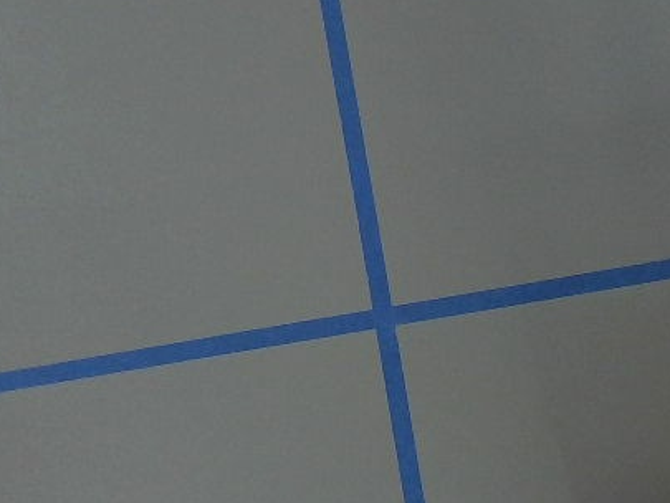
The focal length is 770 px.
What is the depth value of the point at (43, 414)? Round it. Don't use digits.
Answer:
Forty centimetres.
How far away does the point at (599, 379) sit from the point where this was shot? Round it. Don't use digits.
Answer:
Thirty-eight centimetres.
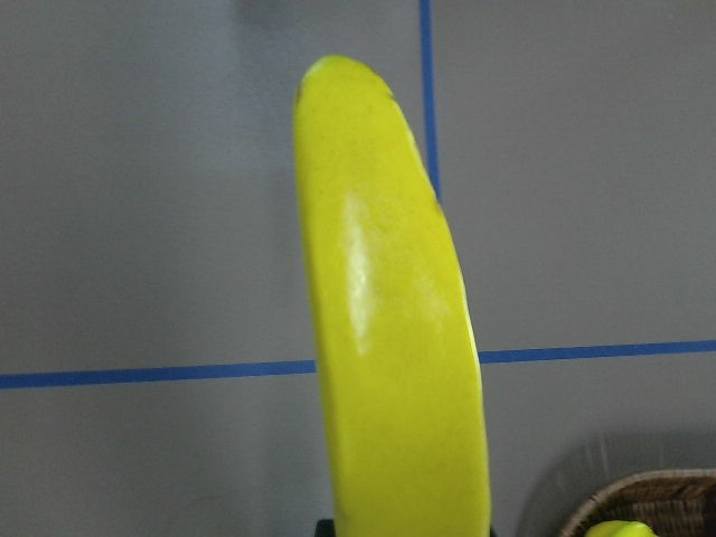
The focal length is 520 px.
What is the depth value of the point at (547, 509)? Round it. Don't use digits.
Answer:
Forty-four centimetres.
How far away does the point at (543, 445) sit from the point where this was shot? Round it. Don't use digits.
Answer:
Forty-four centimetres.
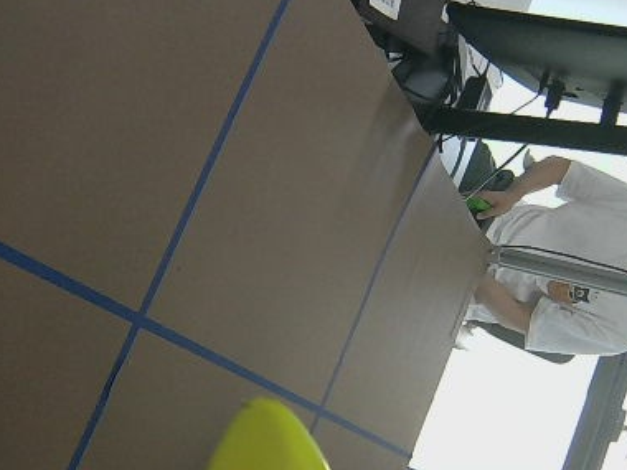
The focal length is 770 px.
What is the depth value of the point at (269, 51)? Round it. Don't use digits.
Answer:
Seventy-three centimetres.
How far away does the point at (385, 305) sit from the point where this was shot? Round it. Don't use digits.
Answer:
One hundred eight centimetres.
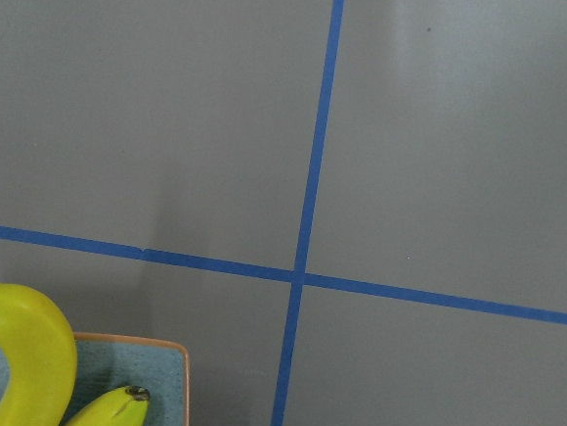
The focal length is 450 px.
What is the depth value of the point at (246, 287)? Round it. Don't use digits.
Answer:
Thirty-nine centimetres.
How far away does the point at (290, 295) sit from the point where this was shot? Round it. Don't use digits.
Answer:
Thirty-nine centimetres.
